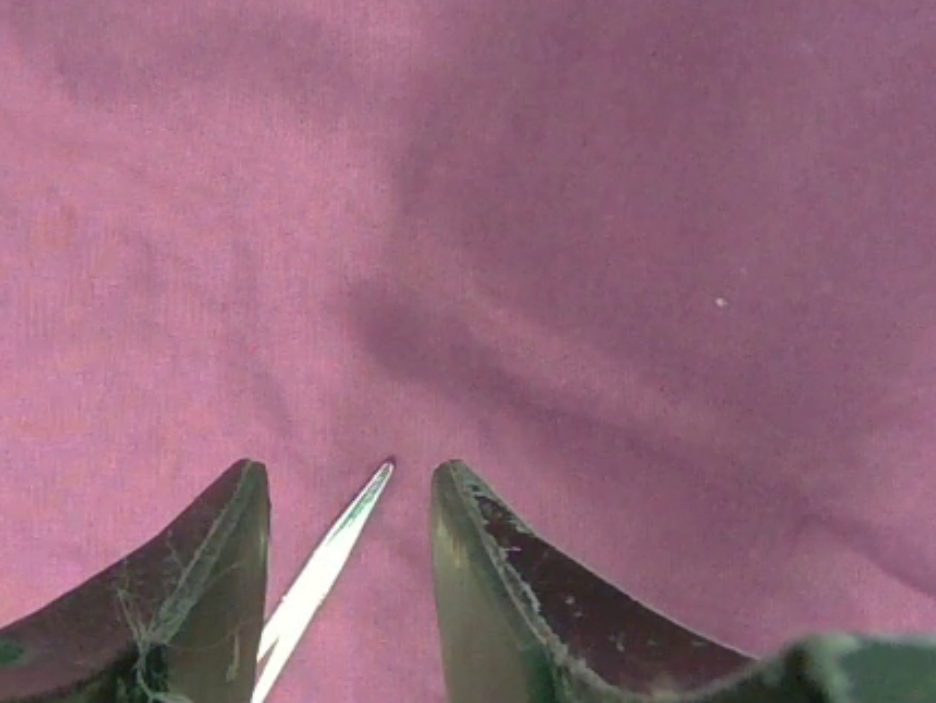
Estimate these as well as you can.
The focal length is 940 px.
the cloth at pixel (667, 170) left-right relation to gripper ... right
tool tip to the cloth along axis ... 8.6 cm
